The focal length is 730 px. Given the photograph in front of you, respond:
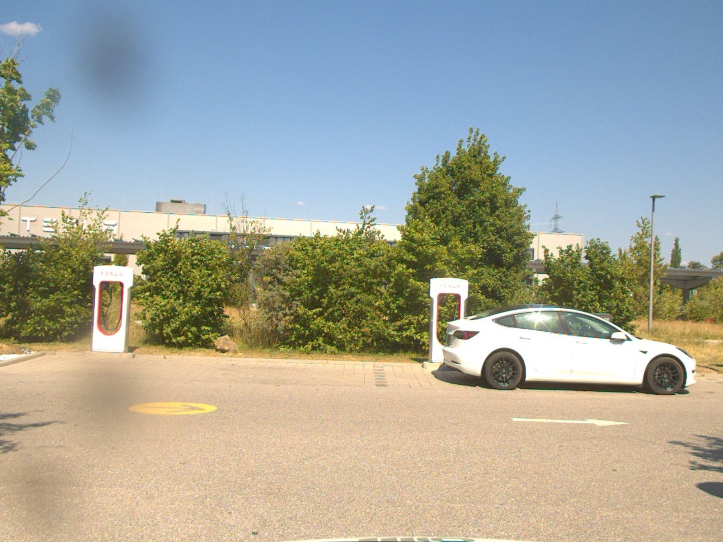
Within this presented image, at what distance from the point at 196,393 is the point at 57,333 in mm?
8679

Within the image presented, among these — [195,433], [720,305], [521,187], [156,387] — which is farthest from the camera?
[720,305]

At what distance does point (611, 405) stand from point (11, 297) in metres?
13.9

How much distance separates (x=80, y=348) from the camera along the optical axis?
53.1ft

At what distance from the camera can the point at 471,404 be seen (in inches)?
402

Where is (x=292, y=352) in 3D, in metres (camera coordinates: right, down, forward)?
(-1.59, 1.80, 16.94)

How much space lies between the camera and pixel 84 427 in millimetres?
7489

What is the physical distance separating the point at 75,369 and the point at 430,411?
717cm

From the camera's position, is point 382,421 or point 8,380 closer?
point 382,421

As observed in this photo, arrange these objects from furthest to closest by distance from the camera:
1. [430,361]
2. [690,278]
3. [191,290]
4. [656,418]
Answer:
[690,278]
[191,290]
[430,361]
[656,418]

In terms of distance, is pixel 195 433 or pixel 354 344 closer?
pixel 195 433

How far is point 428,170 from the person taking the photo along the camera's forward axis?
843 inches

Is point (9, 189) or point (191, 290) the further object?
point (191, 290)

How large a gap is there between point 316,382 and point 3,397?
500cm

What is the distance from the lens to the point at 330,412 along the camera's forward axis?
8.97m

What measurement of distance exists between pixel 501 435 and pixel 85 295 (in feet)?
43.3

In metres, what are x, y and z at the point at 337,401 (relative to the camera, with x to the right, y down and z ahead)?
(-0.33, 1.71, 9.99)

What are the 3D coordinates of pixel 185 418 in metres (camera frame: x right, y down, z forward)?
(-1.97, 1.57, 8.19)

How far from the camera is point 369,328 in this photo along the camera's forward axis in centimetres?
1728

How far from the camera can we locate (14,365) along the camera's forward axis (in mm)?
13615

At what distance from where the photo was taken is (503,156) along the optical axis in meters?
20.5

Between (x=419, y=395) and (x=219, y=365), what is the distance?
16.2ft

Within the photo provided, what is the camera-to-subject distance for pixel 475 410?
31.2 ft
